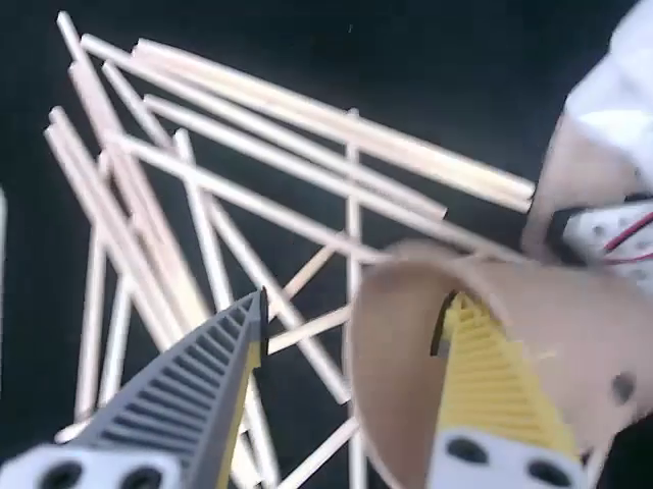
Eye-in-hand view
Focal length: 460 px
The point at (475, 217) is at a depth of 203 millimeters.
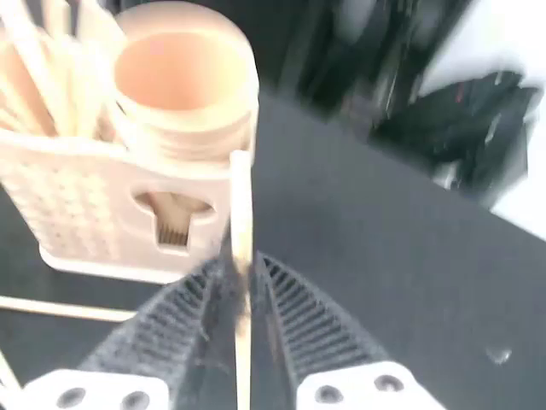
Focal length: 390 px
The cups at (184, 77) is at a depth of 226 millimeters.
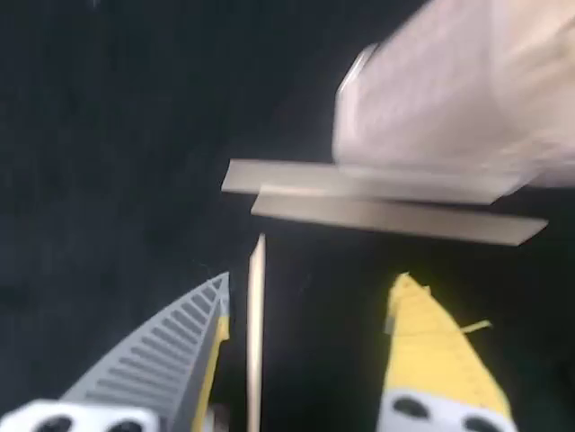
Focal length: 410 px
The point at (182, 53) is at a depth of 232 millimeters.
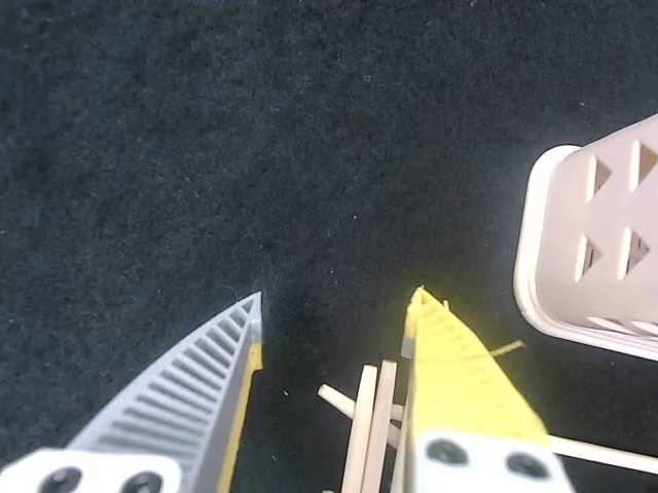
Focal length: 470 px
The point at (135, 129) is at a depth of 146 millimeters.
